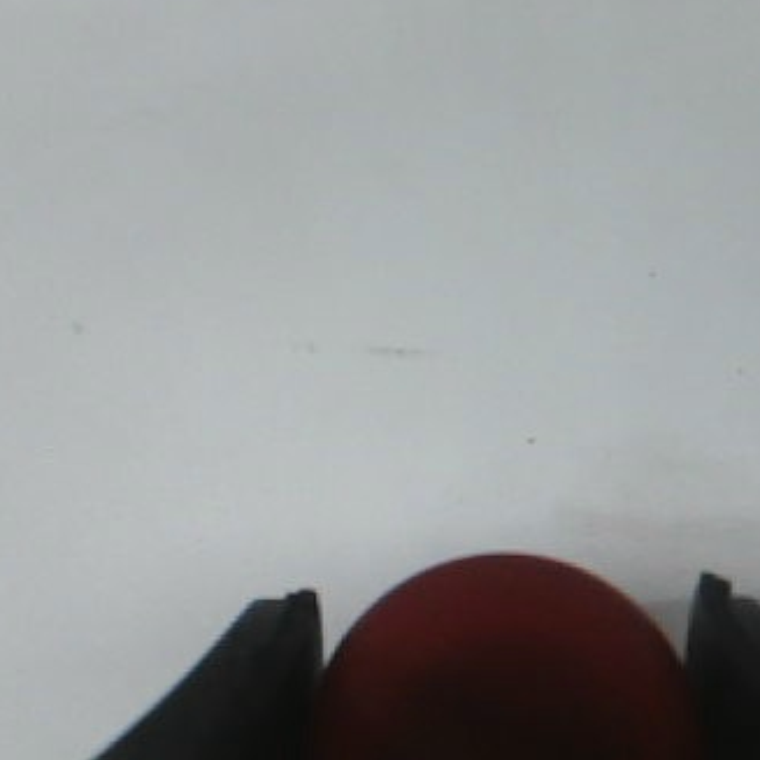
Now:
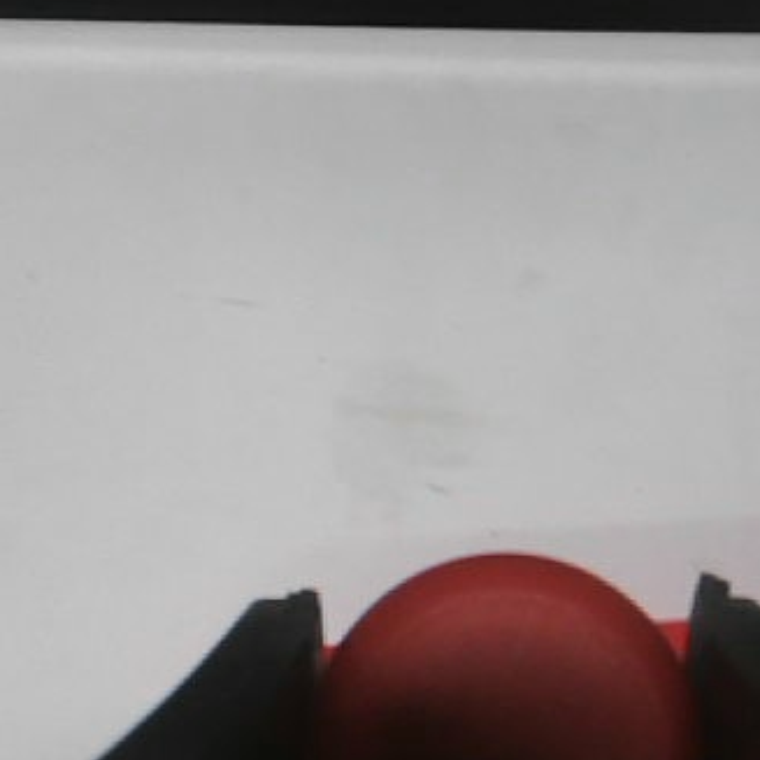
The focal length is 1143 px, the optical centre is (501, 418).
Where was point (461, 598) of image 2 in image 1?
moved
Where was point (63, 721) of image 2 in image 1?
out of view
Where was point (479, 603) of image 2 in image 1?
moved
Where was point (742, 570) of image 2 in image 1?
out of view
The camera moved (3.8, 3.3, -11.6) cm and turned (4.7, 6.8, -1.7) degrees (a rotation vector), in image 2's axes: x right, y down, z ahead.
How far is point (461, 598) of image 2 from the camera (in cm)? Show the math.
Same point in image 1: it moved, so can't triangulate
Estimated depth ≈ 10.2 cm
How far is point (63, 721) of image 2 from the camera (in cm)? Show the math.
Same point in image 1: out of view, so can't triangulate
Estimated depth ≈ 25.9 cm
